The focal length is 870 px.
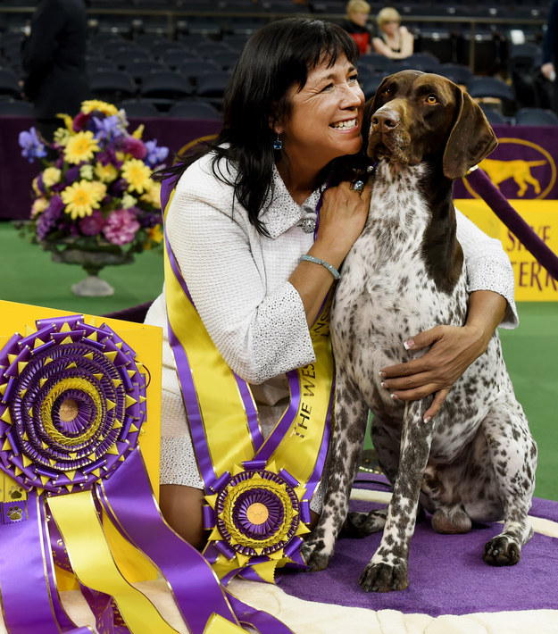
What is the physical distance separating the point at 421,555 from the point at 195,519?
0.63m

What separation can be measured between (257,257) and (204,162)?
289mm

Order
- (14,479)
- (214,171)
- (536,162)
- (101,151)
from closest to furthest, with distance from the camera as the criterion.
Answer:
(14,479), (214,171), (101,151), (536,162)

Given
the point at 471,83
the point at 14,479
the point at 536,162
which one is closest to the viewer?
the point at 14,479

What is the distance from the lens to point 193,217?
2.23 m

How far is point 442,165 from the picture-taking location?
2178 mm

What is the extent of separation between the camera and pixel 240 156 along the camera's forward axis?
229 centimetres

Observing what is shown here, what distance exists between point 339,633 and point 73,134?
12.4 feet

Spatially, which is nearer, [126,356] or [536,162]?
[126,356]

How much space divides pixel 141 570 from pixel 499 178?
18.7 ft

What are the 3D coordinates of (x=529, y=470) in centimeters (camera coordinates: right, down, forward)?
(68, 41, 237)

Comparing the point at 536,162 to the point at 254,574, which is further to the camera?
the point at 536,162

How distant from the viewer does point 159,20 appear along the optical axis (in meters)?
13.5

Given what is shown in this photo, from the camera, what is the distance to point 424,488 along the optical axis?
8.09ft

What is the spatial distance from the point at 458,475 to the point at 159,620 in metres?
0.99

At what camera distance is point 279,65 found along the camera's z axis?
220 centimetres

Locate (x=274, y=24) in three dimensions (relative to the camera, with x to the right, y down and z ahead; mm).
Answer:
(-11, -749, 2238)

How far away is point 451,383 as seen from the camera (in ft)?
7.22

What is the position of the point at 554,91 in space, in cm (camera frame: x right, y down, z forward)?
(288, -236, 913)

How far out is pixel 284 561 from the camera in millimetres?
2217

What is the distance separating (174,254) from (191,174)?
0.70ft

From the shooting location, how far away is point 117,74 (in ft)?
33.3
